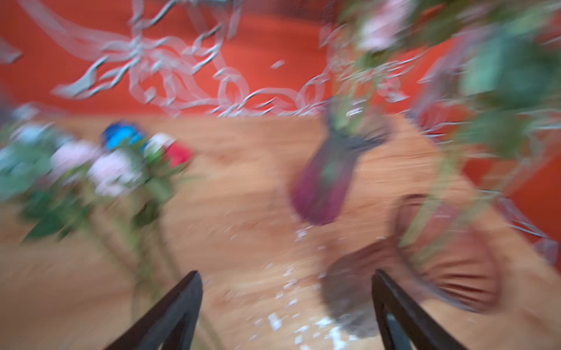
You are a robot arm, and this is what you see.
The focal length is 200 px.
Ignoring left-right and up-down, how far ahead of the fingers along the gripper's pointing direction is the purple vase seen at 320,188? 9.0 in
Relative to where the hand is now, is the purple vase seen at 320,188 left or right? right
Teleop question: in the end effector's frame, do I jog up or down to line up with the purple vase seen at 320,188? down
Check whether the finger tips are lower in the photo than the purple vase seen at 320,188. yes
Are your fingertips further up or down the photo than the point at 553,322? up
